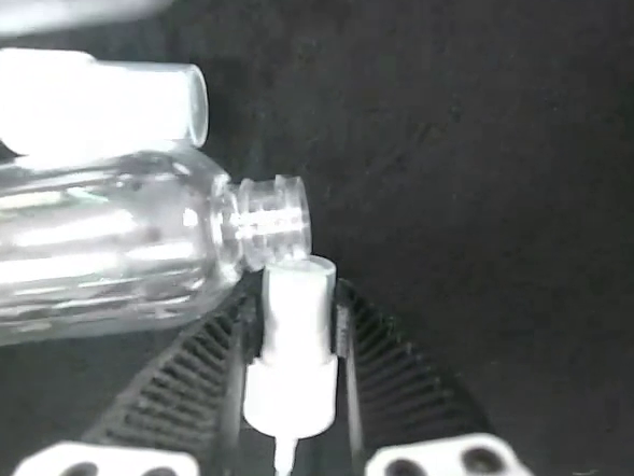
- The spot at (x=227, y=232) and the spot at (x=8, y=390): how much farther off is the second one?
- 43 millimetres
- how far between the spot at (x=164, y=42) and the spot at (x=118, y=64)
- 12 millimetres
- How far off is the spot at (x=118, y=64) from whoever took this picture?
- 115 millimetres
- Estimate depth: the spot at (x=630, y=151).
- 117 millimetres
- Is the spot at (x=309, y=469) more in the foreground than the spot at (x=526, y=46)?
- no
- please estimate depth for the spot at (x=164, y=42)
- 116 millimetres
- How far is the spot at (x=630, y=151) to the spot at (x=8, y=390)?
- 180 millimetres
